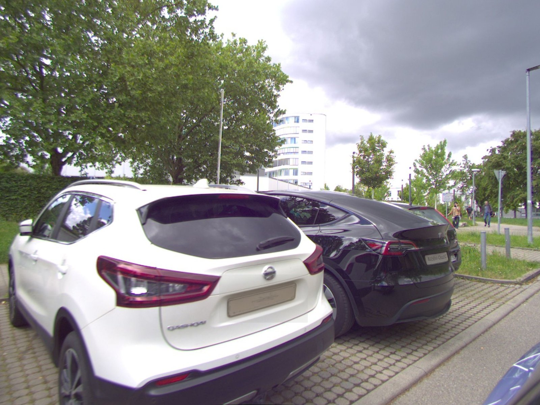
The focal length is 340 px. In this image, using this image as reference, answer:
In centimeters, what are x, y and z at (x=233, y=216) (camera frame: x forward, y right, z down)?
(226, -25, 9)

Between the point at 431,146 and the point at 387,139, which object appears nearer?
the point at 387,139

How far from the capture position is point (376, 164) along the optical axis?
63.5 feet

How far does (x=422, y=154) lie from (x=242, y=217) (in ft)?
91.7

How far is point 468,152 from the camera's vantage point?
196 feet

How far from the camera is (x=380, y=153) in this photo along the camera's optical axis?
19562mm

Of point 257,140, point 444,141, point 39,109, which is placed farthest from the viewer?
point 444,141

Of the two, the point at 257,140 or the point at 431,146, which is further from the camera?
the point at 431,146

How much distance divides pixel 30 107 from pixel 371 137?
16.8m

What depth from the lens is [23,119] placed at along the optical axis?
1058cm

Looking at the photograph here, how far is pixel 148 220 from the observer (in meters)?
1.95

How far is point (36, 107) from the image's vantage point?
9.76 metres

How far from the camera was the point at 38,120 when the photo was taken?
1000 cm

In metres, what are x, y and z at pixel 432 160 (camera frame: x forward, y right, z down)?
(26.63, 12.58, -3.14)

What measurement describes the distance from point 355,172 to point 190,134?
14888mm

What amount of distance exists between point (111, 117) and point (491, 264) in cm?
1162

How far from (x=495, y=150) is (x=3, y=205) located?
4699cm

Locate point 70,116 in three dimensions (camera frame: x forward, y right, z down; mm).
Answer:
(10091, -6177, -2552)

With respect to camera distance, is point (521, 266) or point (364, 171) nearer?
point (521, 266)

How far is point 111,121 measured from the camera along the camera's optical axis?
11283 millimetres

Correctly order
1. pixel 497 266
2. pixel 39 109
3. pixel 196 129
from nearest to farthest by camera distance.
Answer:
pixel 497 266 < pixel 39 109 < pixel 196 129

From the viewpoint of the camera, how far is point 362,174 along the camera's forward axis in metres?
19.9

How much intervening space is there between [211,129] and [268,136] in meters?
4.21
